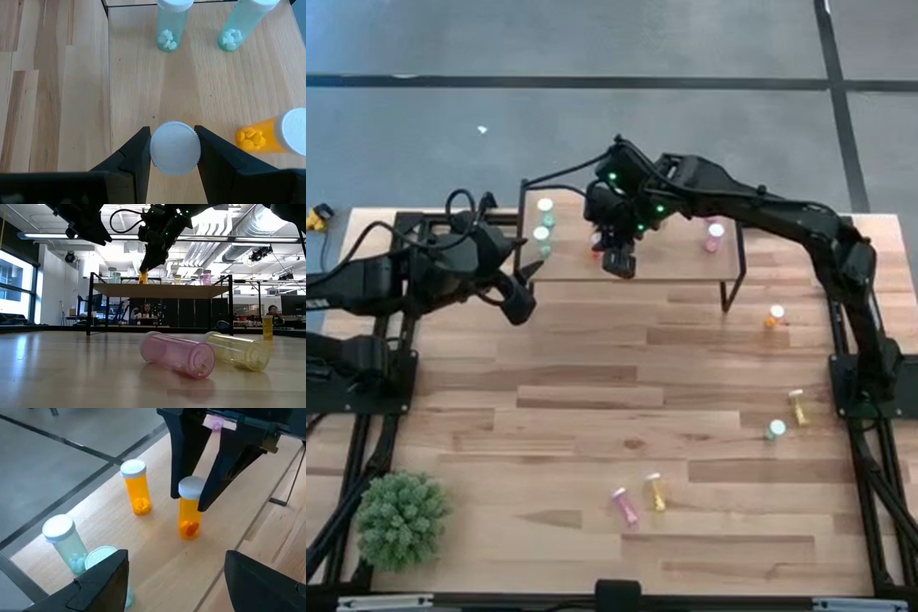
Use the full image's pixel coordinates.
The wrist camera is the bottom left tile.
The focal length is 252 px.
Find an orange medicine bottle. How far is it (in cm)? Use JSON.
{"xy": [189, 517], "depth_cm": 24.7}
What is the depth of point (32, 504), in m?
1.885
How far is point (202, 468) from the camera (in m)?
0.344
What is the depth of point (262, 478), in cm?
31.0
